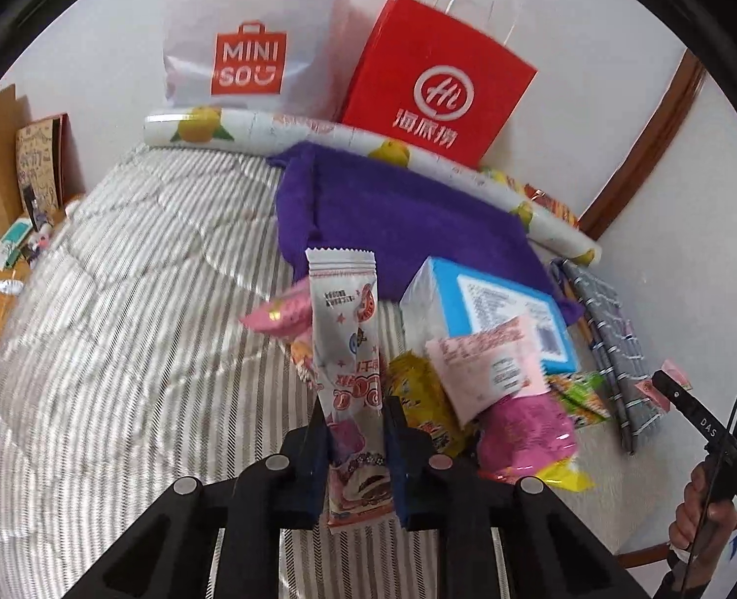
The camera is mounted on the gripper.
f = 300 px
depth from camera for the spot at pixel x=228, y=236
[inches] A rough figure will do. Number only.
10
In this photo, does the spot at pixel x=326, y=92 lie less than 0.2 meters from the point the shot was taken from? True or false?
false
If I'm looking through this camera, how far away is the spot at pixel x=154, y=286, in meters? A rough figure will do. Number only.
0.19
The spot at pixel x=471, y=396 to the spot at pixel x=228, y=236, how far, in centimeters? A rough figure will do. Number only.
23
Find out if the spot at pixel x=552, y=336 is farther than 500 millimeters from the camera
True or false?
false
